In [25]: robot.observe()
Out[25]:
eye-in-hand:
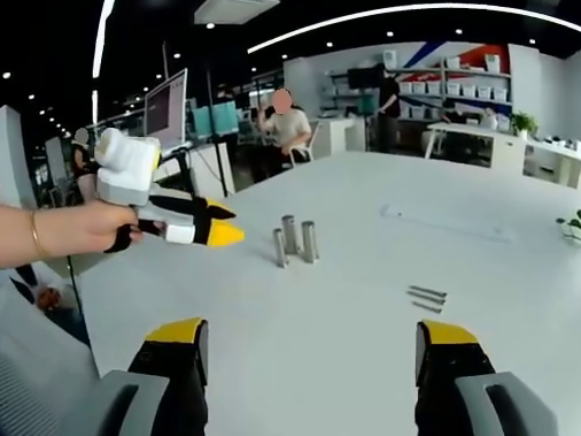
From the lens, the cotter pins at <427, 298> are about 0.9 feet away.
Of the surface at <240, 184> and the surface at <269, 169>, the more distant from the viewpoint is the surface at <240, 184>.
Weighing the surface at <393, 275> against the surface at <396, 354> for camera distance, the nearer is the surface at <396, 354>.
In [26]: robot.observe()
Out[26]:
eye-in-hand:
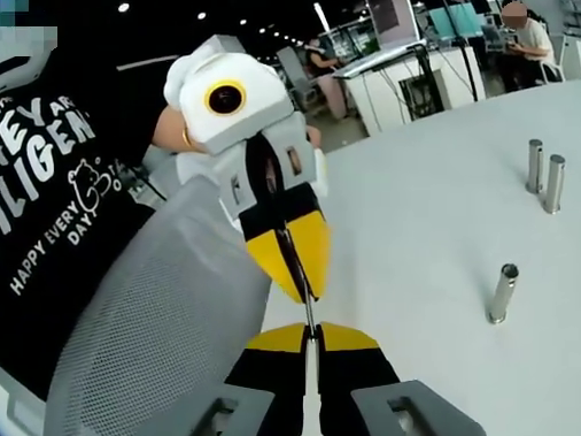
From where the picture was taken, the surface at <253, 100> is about 0.5 feet away.
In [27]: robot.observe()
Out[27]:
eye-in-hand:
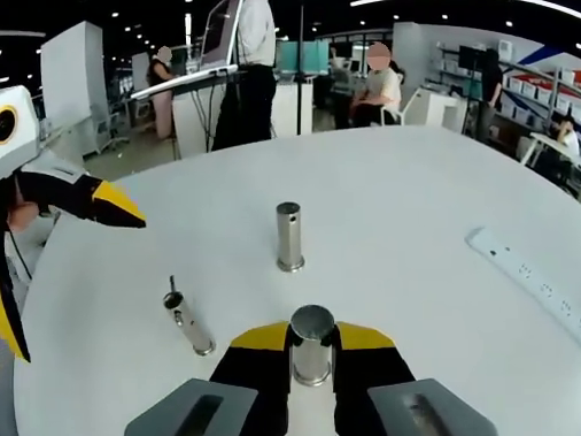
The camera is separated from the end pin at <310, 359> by 0.4 feet.
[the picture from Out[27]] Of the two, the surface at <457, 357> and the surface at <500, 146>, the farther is the surface at <500, 146>.
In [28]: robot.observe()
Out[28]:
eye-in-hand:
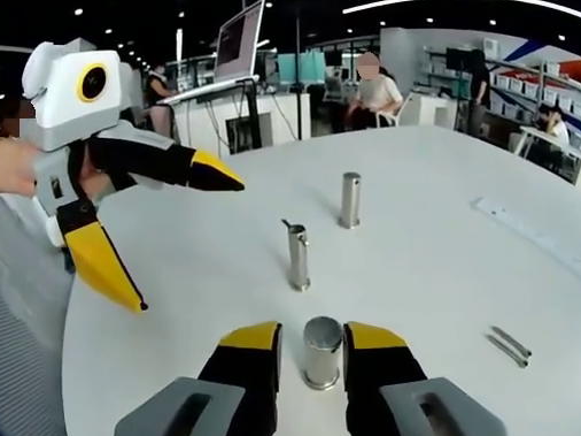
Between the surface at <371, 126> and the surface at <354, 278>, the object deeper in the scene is the surface at <371, 126>.
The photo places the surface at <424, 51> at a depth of 13.5 feet.
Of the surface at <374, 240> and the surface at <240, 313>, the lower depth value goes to the surface at <240, 313>.
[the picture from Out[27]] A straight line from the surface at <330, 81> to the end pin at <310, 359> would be 15.9 feet long.
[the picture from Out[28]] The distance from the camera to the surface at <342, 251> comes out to 0.8 feet.
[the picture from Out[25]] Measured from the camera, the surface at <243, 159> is 13.0 feet away.
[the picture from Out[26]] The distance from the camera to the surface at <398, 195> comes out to 1.1 feet.
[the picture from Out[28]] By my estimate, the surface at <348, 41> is 14.9 feet from the camera.
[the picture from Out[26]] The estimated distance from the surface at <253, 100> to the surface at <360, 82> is 6.1 feet.
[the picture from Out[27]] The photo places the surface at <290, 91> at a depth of 6.0 feet.
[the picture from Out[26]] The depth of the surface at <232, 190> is 0.5 feet.
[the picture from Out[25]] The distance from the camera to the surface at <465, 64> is 11.2 feet.
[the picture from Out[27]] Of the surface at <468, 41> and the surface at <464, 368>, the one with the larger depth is the surface at <468, 41>.
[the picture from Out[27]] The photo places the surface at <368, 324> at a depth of 0.6 feet.
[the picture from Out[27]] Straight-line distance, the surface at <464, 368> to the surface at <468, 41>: 20.0 feet.
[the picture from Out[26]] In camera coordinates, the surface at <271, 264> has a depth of 0.4 feet.
